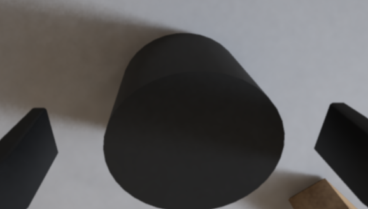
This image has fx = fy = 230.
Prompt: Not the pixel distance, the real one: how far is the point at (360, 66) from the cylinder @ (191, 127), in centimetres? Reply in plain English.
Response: 9.9 centimetres or so.

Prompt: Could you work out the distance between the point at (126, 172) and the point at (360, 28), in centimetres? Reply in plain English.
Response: Straight line: 12.0 centimetres.

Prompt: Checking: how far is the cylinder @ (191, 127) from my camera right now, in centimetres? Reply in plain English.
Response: I'd say 7.7 centimetres.

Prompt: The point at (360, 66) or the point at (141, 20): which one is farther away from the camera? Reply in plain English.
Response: The more distant is the point at (360, 66).

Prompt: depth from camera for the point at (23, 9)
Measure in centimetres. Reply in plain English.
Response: It's about 9.1 centimetres away.

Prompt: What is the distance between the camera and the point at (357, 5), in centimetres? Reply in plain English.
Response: It's about 10.7 centimetres away.

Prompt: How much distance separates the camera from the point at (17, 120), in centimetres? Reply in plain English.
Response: I'd say 11.9 centimetres.

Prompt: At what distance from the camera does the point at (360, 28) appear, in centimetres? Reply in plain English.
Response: I'd estimate 11.3 centimetres.

